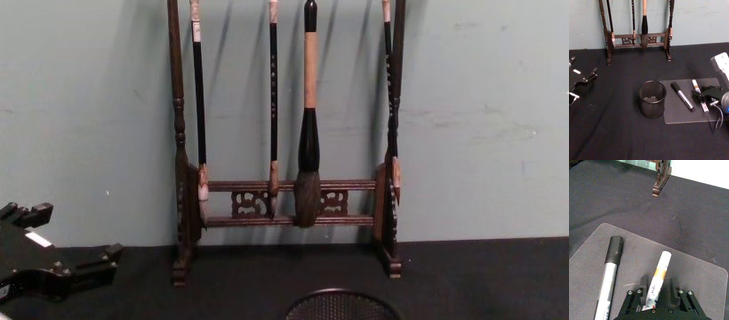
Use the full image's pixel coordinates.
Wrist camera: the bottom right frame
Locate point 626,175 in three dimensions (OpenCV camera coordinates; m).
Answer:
(-0.058, -0.163, 0.334)

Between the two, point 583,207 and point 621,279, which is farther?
point 583,207

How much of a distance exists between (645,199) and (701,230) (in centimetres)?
13.5

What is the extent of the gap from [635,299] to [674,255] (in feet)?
0.345

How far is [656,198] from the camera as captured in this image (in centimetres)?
28.7

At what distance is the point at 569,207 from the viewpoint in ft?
0.896

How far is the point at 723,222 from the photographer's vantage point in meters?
0.249

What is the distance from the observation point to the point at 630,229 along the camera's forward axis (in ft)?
0.791

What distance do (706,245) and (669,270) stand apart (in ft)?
0.268

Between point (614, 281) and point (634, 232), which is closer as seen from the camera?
point (614, 281)

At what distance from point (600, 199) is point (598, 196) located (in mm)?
11

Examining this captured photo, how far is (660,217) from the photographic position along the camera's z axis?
0.842 ft

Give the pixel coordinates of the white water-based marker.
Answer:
(660, 268)

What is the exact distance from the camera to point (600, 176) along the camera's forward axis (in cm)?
33.2

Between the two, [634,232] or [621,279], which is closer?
[621,279]

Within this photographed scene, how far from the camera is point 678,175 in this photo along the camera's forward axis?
332mm

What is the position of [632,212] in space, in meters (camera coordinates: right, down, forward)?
(-0.032, -0.056, 0.266)

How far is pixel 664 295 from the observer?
0.177 m
